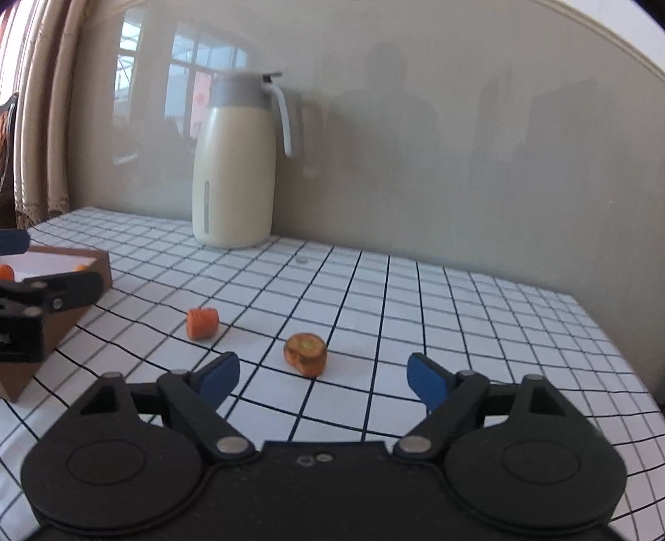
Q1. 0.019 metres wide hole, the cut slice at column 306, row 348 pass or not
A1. Nope

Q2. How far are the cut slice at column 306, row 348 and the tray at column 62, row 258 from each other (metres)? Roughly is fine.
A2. 0.34 metres

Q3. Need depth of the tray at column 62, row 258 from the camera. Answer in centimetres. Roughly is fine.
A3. 29 centimetres

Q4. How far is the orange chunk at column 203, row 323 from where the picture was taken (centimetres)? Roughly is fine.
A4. 25 centimetres

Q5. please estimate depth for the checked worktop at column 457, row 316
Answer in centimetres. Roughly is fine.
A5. 35 centimetres

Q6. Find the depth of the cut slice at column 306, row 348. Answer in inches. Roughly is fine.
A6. 9 inches

